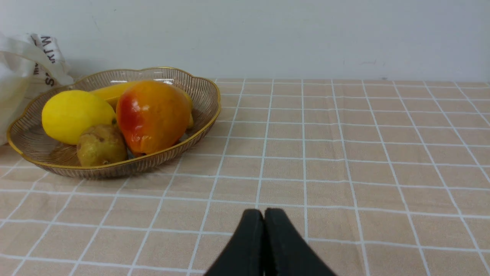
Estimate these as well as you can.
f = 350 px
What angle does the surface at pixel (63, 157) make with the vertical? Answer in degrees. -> 87°
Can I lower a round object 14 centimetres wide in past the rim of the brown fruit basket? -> Yes
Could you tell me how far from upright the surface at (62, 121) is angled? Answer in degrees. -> 30°
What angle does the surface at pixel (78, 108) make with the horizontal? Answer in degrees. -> 32°
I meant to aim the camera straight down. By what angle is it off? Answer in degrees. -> 56°
